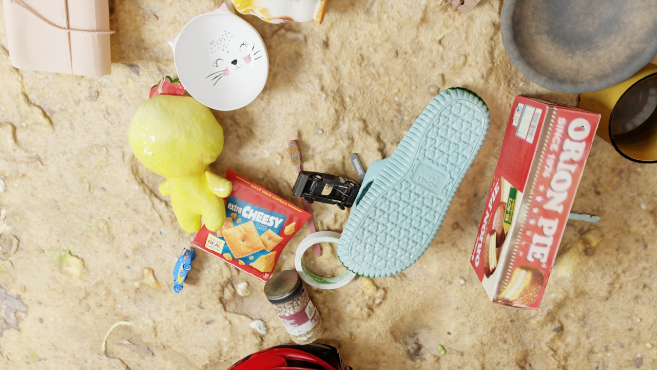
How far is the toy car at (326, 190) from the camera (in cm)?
63.7
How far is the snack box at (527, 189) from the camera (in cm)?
56.8
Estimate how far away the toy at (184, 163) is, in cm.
61.8
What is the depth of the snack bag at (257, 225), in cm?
67.7
